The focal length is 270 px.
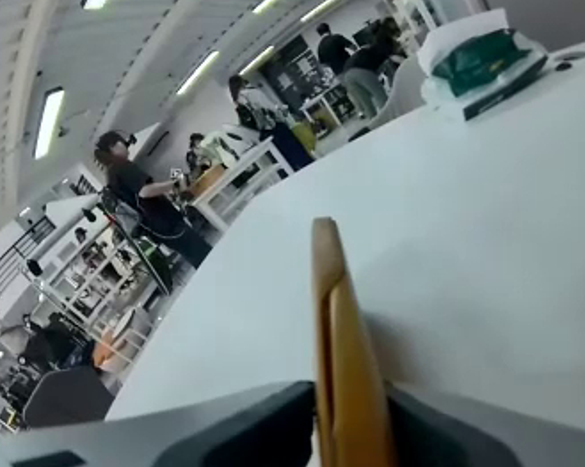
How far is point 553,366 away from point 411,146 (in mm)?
319

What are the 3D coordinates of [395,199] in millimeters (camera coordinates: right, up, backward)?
(107, 37, -266)

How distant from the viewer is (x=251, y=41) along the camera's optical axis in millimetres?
4441

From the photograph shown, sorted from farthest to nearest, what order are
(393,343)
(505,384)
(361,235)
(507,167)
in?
(361,235) > (507,167) > (393,343) > (505,384)

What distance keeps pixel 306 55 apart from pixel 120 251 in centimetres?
460.4

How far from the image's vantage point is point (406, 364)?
13.2 cm

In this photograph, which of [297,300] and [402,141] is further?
[402,141]

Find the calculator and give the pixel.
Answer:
[347,375]

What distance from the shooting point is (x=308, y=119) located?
4.800 metres

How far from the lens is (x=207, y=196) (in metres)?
1.955

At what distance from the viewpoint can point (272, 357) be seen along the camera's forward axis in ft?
0.709

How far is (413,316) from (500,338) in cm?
5.6

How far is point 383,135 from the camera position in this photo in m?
0.439

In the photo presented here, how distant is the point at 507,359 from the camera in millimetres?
95

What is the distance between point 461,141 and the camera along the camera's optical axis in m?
0.262

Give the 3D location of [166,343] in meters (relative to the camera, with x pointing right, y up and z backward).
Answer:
(-0.199, -0.166, -0.389)

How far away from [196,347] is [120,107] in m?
5.291

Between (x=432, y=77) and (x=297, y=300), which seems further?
(x=432, y=77)
